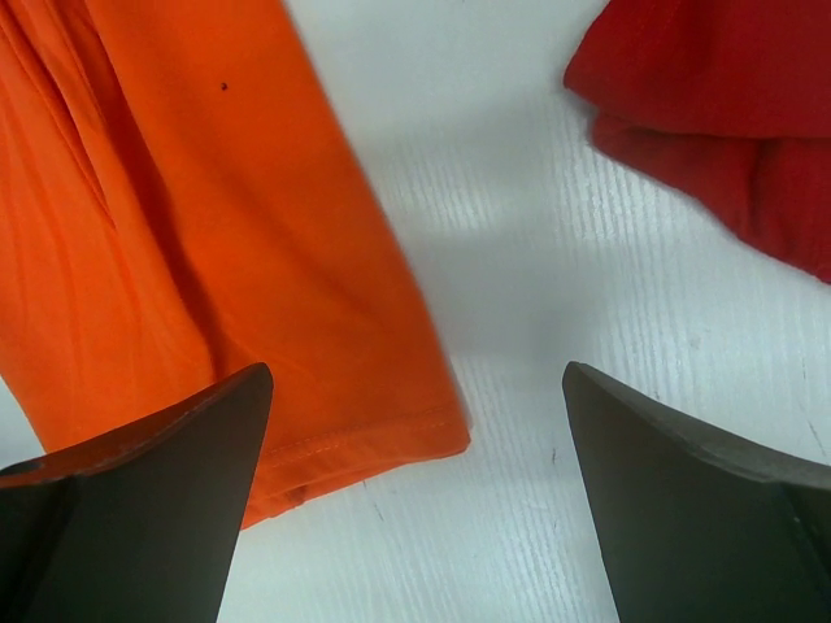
To be in line with the orange cloth near column 195, row 232, the fingertips should slide four inches left.
Only counting the approach direction, the orange cloth near column 195, row 232 is forward of the fingertip plane by three inches.
